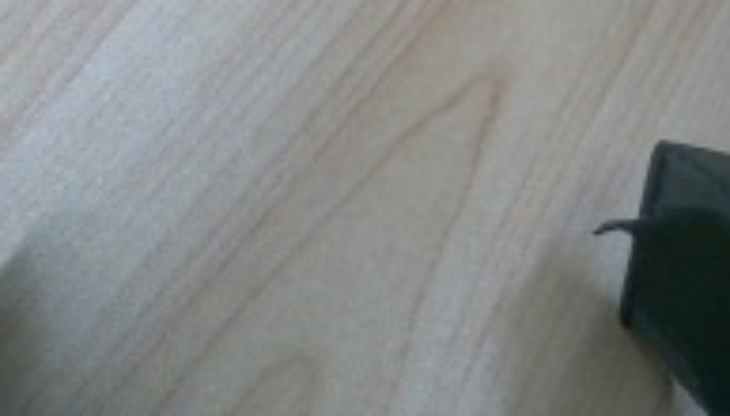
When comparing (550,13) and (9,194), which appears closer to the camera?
(9,194)

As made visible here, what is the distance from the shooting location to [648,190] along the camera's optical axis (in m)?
0.096

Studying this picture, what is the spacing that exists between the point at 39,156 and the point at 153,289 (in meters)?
0.024

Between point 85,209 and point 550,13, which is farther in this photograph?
point 550,13

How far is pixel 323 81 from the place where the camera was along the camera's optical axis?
115mm

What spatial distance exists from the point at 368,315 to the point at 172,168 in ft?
0.105

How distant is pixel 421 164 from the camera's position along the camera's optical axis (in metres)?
0.112

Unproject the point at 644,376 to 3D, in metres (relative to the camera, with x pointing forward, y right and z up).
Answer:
(0.104, 0.033, -0.020)

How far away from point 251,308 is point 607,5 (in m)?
0.070

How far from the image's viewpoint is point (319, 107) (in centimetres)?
11.3

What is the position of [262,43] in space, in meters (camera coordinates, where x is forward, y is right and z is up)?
(0.117, -0.015, 0.024)

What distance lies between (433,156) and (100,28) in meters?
0.050

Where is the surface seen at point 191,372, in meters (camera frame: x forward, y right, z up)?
(0.096, -0.021, -0.020)

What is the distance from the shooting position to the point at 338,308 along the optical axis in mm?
102

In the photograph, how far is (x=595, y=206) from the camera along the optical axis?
4.44 inches

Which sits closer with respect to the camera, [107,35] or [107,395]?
[107,395]

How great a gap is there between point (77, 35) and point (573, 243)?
0.073 meters

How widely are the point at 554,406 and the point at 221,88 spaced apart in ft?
0.193

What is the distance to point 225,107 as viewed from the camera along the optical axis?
11.1 cm

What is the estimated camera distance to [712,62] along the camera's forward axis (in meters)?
0.125

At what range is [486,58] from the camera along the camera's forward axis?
12.0 cm
